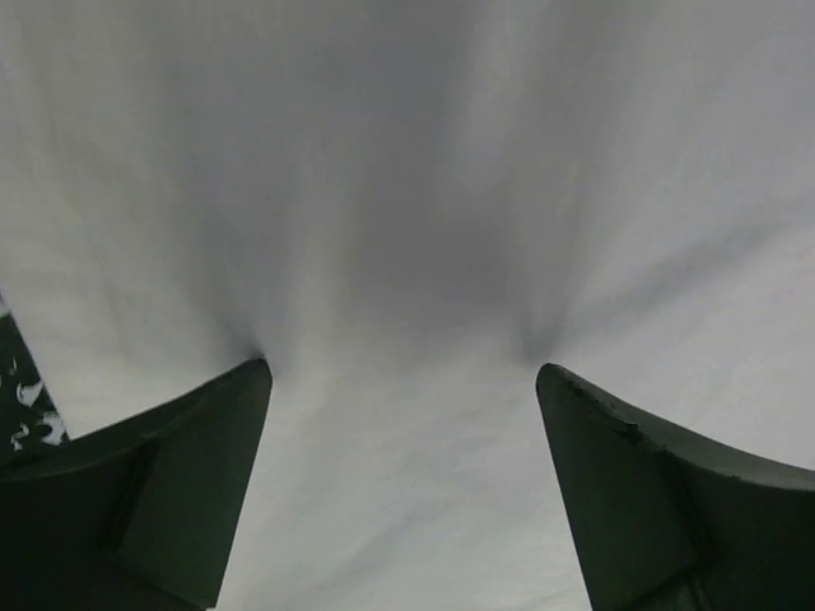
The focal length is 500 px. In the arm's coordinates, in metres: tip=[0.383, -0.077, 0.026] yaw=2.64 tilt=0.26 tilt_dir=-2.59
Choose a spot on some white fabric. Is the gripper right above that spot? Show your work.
White fabric: pixel (420, 200)
Where the gripper would land: (399, 353)
Error right in the picture ≈ 0.005 m
Error up in the picture ≈ 0.052 m
Picture right, in the arm's axes = (cos(yaw), sin(yaw)) = (cos(2.64), sin(2.64)) = (-0.877, 0.481)
Picture up, in the arm's axes = (-sin(yaw), cos(yaw)) = (-0.481, -0.877)
Move = error right × picture right + error up × picture up = 0.005 × (-0.877, 0.481) + 0.052 × (-0.481, -0.877) = (-0.029, -0.043) m
New position = tip + move = (0.383, -0.077) + (-0.029, -0.043) = (0.354, -0.120) m
Distance to move = √((-0.029)² + (-0.043)²) = 0.052 m
Lined up (within 0.02 m)? 0.052 ≥ 0.02, so no
